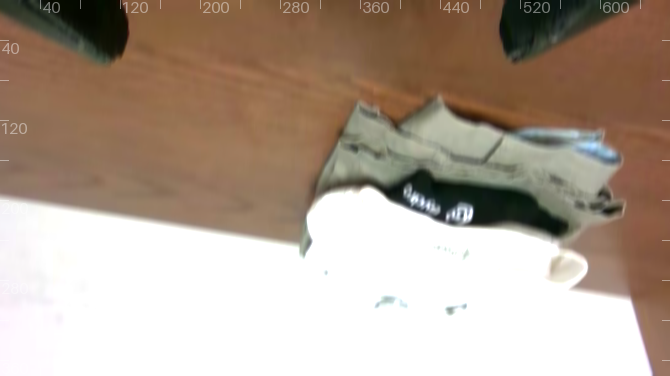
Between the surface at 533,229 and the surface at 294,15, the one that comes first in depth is the surface at 294,15.
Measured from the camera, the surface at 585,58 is 11.1 in away.
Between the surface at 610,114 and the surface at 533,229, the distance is 4.3 in.
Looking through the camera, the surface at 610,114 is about 12.7 in away.
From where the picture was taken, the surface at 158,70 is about 13.0 in away.
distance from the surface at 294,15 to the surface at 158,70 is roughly 5.4 in
